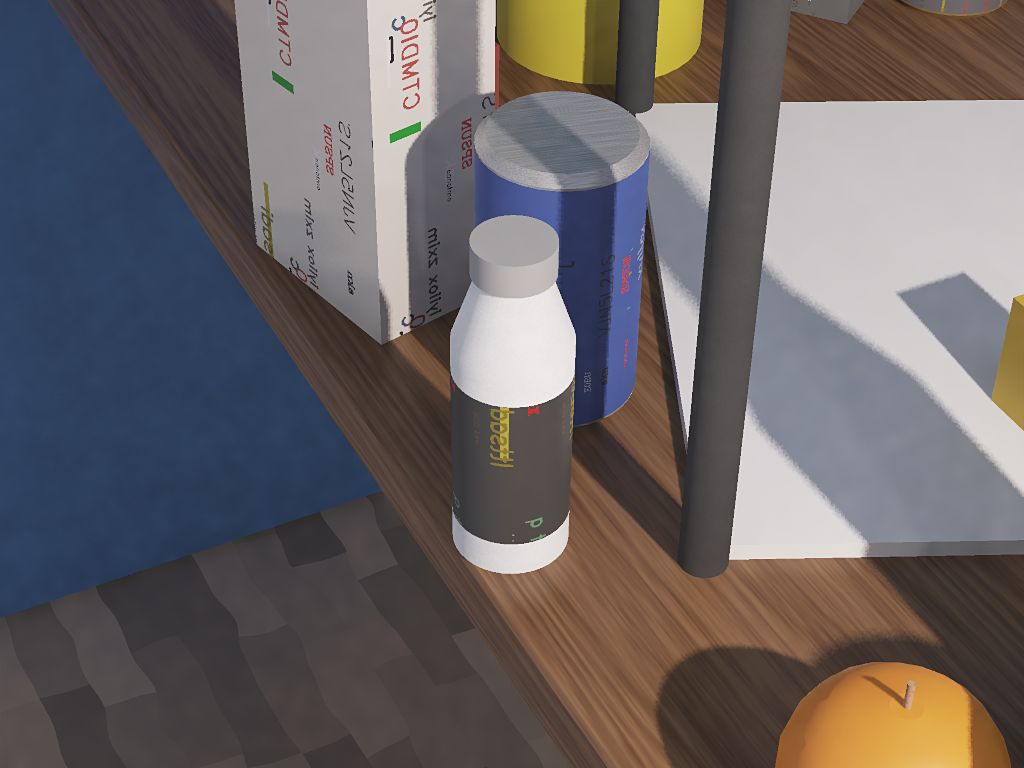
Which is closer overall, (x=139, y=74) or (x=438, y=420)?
(x=438, y=420)

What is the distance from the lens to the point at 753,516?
2.387 feet

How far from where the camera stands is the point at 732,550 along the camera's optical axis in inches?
28.24

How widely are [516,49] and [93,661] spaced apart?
0.97 m

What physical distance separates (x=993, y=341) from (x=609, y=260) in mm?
189

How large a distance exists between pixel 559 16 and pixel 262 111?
210mm

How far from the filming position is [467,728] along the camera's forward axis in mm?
1718

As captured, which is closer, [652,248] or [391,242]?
[391,242]

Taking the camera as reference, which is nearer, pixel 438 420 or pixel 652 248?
pixel 438 420

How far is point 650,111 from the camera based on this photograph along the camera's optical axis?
0.95m

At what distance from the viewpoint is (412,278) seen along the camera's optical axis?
0.81m

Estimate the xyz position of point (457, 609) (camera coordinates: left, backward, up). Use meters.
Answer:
(0.052, -1.831, -0.214)

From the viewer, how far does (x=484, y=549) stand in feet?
2.33

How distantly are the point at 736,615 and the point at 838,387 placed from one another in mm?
132

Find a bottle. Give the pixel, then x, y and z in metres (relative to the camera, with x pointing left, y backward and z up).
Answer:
(512, 400), at (0.000, -0.661, -0.006)

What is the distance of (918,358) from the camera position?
80.3 cm

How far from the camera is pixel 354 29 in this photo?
730mm

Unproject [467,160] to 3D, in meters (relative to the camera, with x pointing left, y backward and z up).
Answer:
(0.018, -0.794, 0.092)
